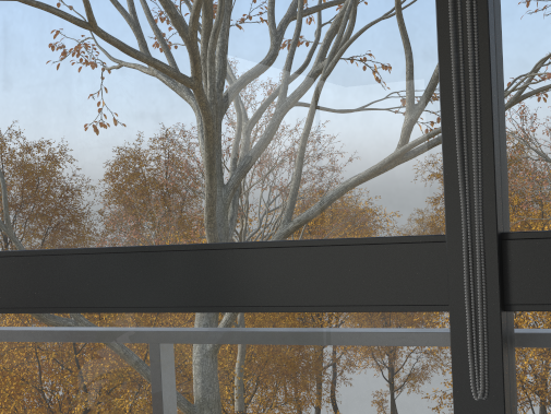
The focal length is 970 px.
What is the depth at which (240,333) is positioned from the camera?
5055mm

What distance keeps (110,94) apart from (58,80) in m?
0.19

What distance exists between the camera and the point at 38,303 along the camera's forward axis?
4.67 ft

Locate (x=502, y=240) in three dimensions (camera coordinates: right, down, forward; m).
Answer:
(0.27, 0.04, 1.13)

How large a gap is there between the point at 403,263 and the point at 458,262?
0.25 feet

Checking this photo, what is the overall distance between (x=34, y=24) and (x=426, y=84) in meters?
1.46

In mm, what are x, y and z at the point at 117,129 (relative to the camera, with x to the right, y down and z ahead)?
(-559, -273, 3450)

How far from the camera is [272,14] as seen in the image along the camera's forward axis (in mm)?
15447

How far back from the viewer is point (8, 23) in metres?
3.56

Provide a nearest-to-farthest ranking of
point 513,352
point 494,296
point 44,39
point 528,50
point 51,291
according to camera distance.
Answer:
1. point 494,296
2. point 51,291
3. point 528,50
4. point 44,39
5. point 513,352

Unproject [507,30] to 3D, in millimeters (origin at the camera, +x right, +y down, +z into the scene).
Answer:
(729, -553, 3045)

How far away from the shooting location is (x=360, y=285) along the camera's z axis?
121cm

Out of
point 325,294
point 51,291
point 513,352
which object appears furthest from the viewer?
point 513,352

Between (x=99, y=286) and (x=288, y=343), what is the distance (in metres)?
3.65

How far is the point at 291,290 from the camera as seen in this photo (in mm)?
1249

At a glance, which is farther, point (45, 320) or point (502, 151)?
point (45, 320)

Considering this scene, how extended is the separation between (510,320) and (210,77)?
981 cm

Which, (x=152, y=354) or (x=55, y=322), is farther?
(x=55, y=322)

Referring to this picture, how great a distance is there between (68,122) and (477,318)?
8.50ft

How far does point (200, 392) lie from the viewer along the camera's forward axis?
13.6 m

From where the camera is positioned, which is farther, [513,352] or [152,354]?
[152,354]

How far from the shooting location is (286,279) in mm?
1252

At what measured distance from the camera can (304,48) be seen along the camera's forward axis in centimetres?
328
